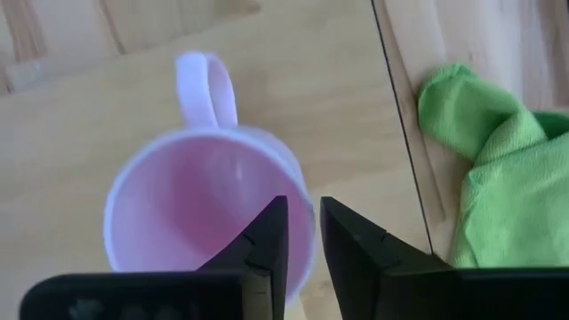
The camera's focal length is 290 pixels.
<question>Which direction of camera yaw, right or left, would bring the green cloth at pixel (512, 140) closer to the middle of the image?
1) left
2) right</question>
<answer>2</answer>
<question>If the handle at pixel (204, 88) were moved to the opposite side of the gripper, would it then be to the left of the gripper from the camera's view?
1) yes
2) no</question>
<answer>2</answer>
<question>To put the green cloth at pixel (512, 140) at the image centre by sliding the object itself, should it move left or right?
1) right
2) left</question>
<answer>2</answer>
